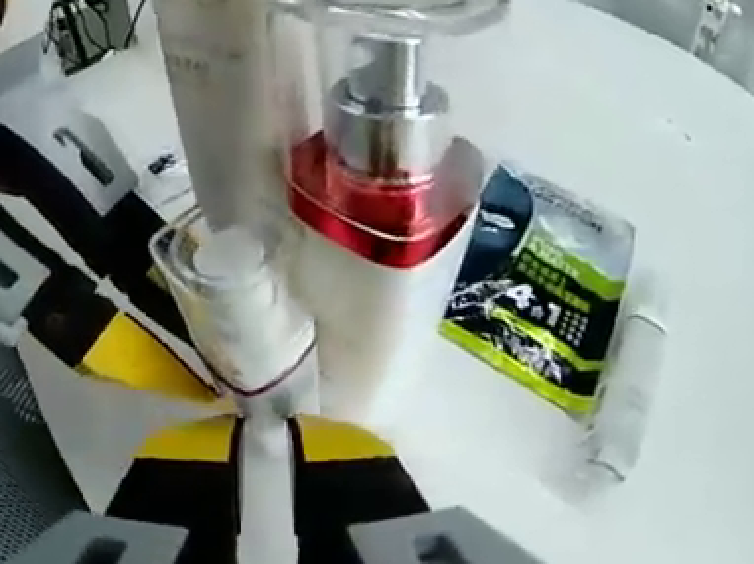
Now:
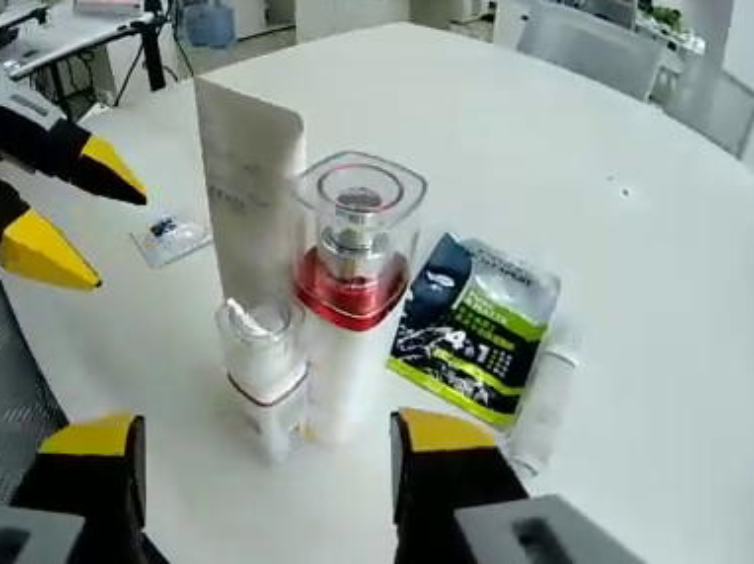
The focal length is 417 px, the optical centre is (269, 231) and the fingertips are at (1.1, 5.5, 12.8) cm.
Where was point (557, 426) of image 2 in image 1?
[647, 413]
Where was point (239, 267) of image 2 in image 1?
[207, 168]
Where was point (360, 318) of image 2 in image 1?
[405, 241]
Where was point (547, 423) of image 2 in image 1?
[636, 408]
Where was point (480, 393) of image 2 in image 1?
[551, 367]
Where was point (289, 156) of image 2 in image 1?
out of view
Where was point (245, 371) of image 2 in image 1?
[216, 341]
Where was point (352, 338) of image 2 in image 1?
[392, 278]
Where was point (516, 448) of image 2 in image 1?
[598, 442]
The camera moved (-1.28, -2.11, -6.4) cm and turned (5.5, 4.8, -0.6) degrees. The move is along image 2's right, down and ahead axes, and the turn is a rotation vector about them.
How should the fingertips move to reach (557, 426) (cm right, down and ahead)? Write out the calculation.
In image 1: (647, 413)
Lens distortion: too large to triangulate
Depth by eye ≈ 17.9 cm
Right of the camera ≈ 16.7 cm
Down from the camera ≈ 11.4 cm
From the fingertips = (right, down, depth) - fingertips = (16.7, 11.4, 17.9) - (1.1, 5.5, 12.8) = (15.6, 5.9, 5.1) cm
Between the fingers? no
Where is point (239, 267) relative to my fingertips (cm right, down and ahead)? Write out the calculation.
In image 1: (207, 168)
Lens distortion: small
With the camera's turn undone = (207, 168) rotated by (-5.5, -4.8, 0.6) degrees = (172, 207)
Shift in x = 172 - 239 = -67 px
Pixels from centre = 172 - 269 = -97 px
Depth = (focal length * move right - pixels from centre * move ahead) / shift = (417 * (-1.28) - (-97) * (-6.4)) / (-67) = (-533.76 - 620.8) / (-67) = -1154.56 / (-67) = 17.2 cm
Right of the camera = (x - centre x) * depth / focal length = (239 - 269) * 17.2 / 417 = -1.2 cm
Down from the camera = (y - centre y) * depth / focal length = (267 - 231) * 17.2 / 417 = 1.5 cm
From the fingertips = (right, down, depth) - fingertips = (-1.2, 1.5, 17.2) - (1.1, 5.5, 12.8) = (-2.3, -4.0, 4.4) cm
Between the fingers? no
